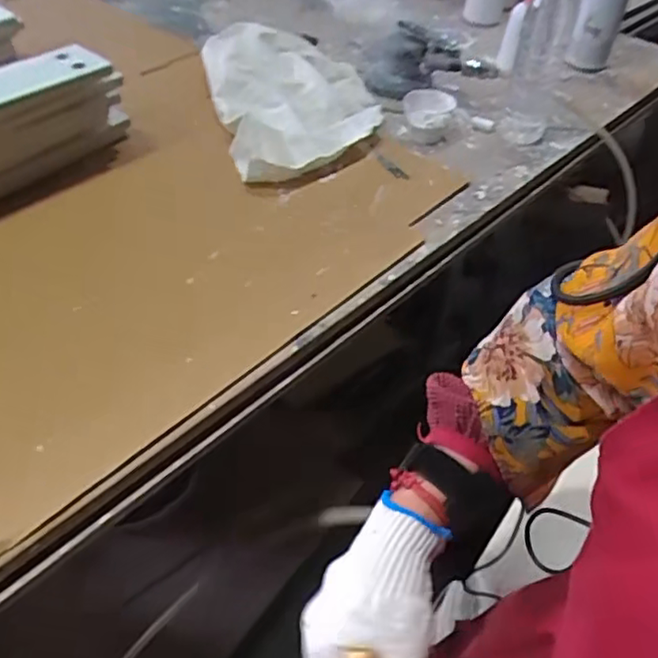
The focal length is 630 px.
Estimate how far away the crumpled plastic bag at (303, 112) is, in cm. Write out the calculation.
Opposite edges: (237, 22), (300, 176)
Physical size ≈ 23.0 cm
Apparent size = √((300 - 237)² + (176 - 22)²) = 166 px
Distance from the camera = focal length · physical size / apparent size = 630 · 23.0 / 166 = 87.3 cm
